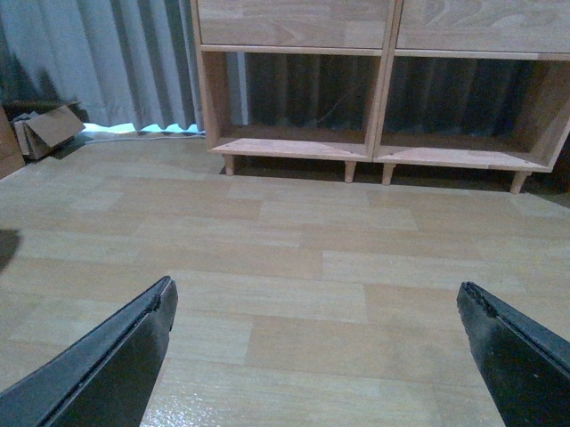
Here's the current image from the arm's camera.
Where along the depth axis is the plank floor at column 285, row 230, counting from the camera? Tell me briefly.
The camera is separated from the plank floor at column 285, row 230 by 1.036 meters.
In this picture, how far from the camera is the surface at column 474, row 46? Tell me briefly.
The surface at column 474, row 46 appears at a camera distance of 1.036 meters.
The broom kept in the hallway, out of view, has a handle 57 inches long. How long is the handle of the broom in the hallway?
The broom's handle is 57 inches long.
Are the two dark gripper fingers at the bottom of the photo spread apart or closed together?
The two gripper fingers are spread apart.
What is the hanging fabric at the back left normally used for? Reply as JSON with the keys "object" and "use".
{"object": "curtain", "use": "blocking light and giving privacy"}
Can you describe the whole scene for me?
The view looks across a mostly empty, light wood-look floor toward pale wooden furniture with open shelves on short legs. A blue-grey curtain hangs at the back left, with a box-like object on the floor near it. Two dark, ridged gripper fingers show at the bottom corners.
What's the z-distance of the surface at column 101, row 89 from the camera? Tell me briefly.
The estimated depth of the surface at column 101, row 89 from the camera is 1.625 meters.
